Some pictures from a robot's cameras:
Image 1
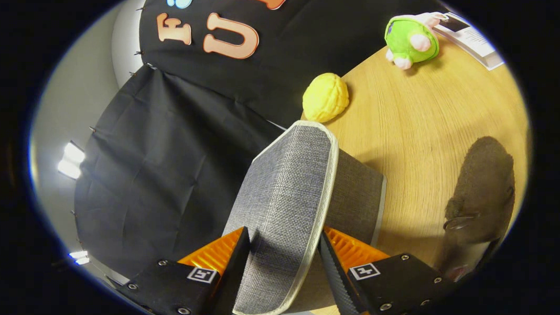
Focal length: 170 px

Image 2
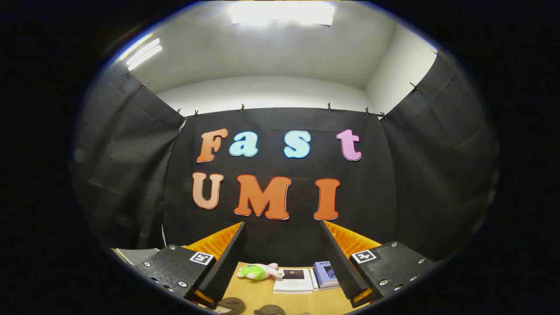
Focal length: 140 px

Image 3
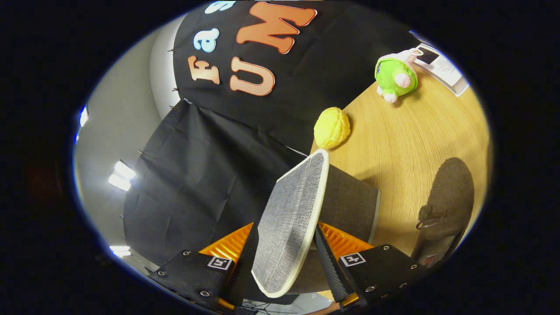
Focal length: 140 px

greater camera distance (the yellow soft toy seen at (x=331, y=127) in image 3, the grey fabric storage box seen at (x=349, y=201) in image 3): the yellow soft toy
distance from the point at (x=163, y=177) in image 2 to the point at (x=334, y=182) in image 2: 138.9 centimetres
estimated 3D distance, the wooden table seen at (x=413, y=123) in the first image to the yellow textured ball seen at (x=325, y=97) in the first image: 25.5 centimetres
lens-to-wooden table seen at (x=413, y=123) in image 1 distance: 22.0 centimetres
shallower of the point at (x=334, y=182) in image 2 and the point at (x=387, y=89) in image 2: the point at (x=334, y=182) in image 2
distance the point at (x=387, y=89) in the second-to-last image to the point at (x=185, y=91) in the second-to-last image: 366.9 centimetres
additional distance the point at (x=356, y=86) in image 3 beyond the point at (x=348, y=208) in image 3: 32.1 centimetres
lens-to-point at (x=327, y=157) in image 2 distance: 98.6 centimetres
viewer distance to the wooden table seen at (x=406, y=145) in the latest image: 21.5 centimetres
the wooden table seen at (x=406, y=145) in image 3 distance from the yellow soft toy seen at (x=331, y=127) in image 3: 27.2 centimetres
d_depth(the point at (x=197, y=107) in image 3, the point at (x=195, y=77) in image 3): 34.4 centimetres
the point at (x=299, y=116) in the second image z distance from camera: 115.8 centimetres
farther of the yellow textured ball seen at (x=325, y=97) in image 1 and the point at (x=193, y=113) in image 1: the point at (x=193, y=113) in image 1
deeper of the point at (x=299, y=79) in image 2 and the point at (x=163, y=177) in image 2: the point at (x=299, y=79) in image 2
